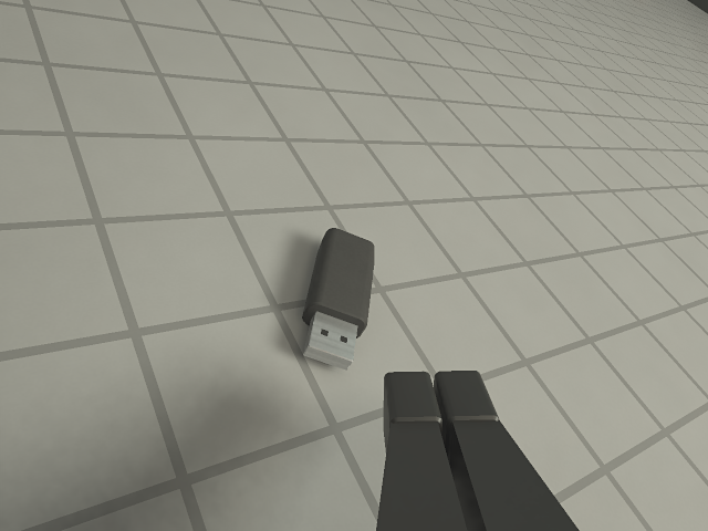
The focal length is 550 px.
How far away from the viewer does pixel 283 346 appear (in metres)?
0.140

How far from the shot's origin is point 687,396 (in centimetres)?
19.4

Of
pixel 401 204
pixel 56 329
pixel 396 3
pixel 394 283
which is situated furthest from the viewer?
pixel 396 3

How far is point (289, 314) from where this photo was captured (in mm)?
148

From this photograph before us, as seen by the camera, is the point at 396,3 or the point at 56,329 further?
the point at 396,3

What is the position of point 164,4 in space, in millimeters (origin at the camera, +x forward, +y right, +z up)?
(238, -83, 113)

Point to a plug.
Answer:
(339, 298)

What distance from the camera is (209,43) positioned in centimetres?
23.1

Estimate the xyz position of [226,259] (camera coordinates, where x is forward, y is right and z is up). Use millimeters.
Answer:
(153, -36, 2)

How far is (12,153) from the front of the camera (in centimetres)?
14.8

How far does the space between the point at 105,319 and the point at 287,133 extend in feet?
0.354

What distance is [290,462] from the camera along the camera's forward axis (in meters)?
0.120

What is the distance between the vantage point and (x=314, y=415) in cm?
13.0

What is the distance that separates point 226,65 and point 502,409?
0.555 ft

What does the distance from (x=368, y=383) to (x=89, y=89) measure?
13.2 centimetres

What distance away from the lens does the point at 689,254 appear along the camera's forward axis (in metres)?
0.278

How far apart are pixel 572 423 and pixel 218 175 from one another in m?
0.133

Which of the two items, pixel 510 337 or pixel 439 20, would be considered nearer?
pixel 510 337
